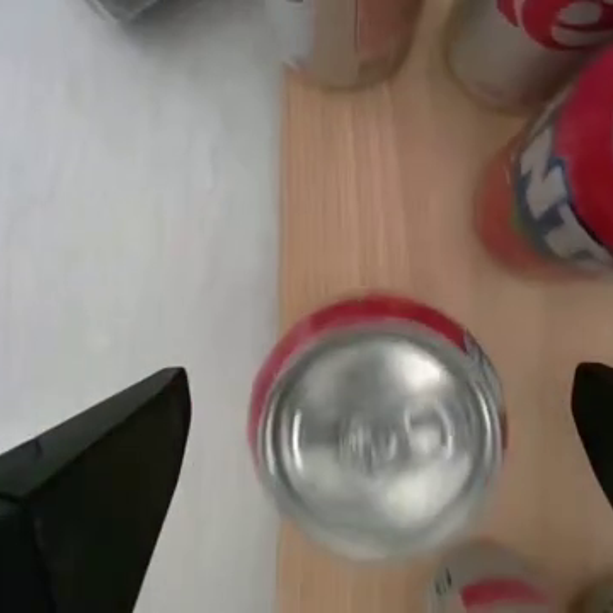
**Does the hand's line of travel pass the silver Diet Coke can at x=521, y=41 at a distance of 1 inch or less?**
No.

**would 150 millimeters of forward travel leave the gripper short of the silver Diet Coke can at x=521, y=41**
No.

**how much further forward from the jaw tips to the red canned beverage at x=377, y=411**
Approximately 1.2 centimeters.

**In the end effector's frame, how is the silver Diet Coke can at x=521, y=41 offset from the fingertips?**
Right by 5.2 centimeters; up by 7.4 centimeters; forward by 9.7 centimeters.

